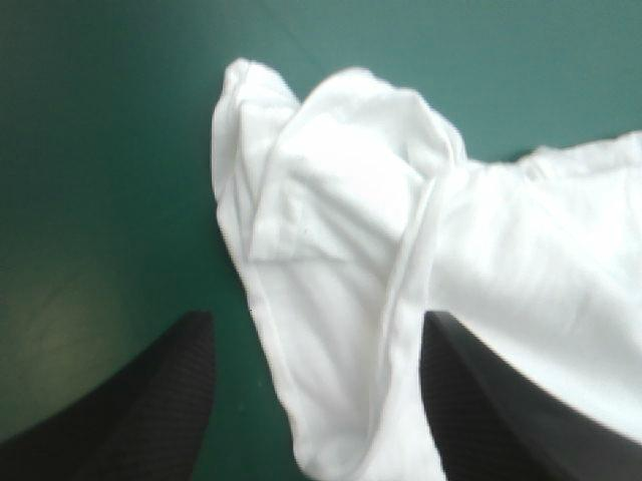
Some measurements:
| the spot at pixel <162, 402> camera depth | 8.4 cm |
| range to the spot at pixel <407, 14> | 22.0 cm |
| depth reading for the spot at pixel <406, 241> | 21.8 cm |
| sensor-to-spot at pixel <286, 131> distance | 20.8 cm |
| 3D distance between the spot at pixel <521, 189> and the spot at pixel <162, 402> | 19.4 cm |
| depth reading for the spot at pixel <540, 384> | 22.8 cm |
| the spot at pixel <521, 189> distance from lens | 23.0 cm |
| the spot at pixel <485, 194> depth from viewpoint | 22.7 cm |
